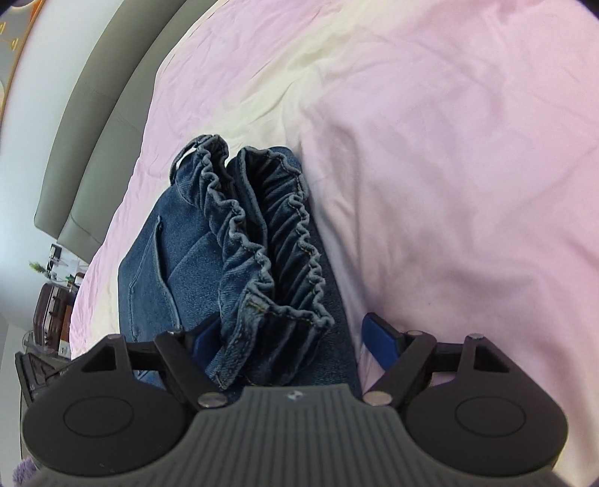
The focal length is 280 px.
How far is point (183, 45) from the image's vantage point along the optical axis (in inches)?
20.31

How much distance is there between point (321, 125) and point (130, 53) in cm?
93.5

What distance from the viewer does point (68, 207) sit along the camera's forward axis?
1045 mm

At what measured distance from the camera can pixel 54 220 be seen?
1.100 meters

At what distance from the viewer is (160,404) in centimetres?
5.3

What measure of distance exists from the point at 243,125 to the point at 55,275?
224.0 cm

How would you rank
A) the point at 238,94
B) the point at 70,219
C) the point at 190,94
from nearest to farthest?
the point at 238,94
the point at 190,94
the point at 70,219

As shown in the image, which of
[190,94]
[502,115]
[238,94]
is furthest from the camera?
[190,94]

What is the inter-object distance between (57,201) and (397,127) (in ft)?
5.069

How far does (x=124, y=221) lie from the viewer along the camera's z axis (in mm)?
675

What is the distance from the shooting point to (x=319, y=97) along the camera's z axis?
0.663 ft

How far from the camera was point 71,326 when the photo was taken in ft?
3.050

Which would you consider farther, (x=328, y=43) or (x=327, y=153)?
(x=328, y=43)

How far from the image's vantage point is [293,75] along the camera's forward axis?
10.10 inches

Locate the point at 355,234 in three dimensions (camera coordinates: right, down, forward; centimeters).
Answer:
(3.0, -1.0, 13.8)

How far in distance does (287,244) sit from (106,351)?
0.095m

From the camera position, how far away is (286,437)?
47 millimetres

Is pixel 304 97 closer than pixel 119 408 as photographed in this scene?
No

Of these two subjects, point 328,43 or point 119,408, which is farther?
point 328,43

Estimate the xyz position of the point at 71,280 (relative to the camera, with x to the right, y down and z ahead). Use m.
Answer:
(-1.672, 0.189, 1.610)

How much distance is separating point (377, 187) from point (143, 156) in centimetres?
70.3

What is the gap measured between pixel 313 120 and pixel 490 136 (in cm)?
13.5

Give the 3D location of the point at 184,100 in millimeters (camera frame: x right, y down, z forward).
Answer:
(-222, -311, 473)
